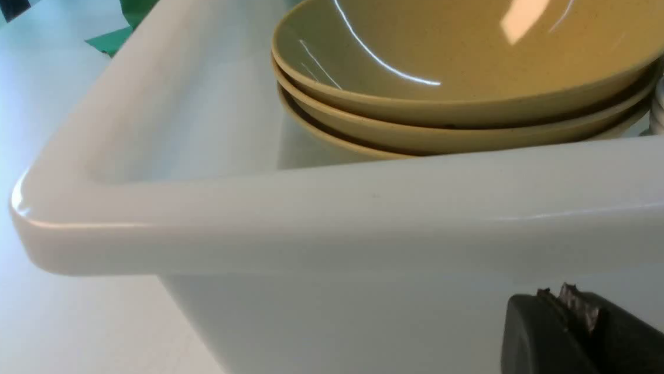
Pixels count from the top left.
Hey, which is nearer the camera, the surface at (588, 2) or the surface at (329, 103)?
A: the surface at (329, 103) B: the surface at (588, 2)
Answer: A
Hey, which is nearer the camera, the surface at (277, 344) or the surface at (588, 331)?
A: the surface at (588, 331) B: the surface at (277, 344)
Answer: A
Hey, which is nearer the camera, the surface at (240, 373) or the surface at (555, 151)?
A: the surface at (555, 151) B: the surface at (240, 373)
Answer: A
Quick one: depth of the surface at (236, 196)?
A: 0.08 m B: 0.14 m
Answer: B
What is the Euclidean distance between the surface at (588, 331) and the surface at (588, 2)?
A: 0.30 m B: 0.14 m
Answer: A
